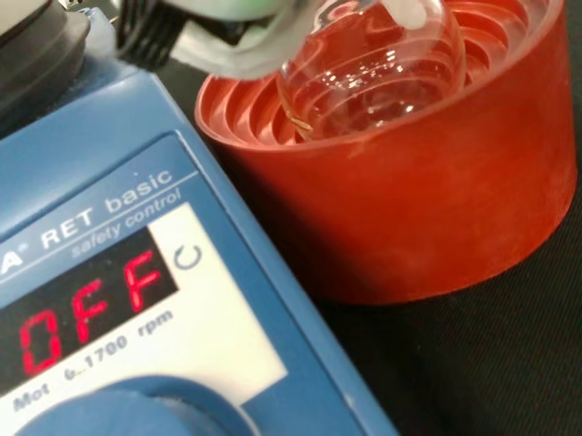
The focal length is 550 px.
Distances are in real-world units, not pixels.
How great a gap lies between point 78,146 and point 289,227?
50 mm

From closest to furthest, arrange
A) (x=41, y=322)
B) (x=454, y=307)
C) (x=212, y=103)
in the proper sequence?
1. (x=41, y=322)
2. (x=454, y=307)
3. (x=212, y=103)

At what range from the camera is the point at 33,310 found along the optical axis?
0.098 meters

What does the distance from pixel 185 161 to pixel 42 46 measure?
2.96 inches

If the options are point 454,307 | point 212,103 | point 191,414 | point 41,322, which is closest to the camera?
point 191,414

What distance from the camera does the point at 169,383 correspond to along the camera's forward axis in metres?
0.084

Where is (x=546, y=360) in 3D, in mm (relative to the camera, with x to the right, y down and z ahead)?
(51, 29, 113)

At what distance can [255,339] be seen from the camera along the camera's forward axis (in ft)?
0.280

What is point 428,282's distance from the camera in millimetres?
132

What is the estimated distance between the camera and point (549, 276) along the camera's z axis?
5.04 inches

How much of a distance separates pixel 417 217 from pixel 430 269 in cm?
1.6

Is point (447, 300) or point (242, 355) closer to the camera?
point (242, 355)

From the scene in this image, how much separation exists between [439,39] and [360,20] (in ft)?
0.067

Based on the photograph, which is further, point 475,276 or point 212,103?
point 212,103

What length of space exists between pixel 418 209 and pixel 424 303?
2.8 cm

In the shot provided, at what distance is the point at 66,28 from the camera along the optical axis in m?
0.169

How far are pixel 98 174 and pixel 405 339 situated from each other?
0.251ft

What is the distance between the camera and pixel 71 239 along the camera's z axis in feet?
0.345

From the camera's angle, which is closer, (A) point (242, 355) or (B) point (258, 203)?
(A) point (242, 355)

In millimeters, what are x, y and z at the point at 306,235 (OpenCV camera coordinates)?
(3, 4, 133)

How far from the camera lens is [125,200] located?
10.8 centimetres

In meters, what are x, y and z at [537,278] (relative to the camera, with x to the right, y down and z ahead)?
(0.056, 0.014, 0.129)

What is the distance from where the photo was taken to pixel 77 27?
176 mm
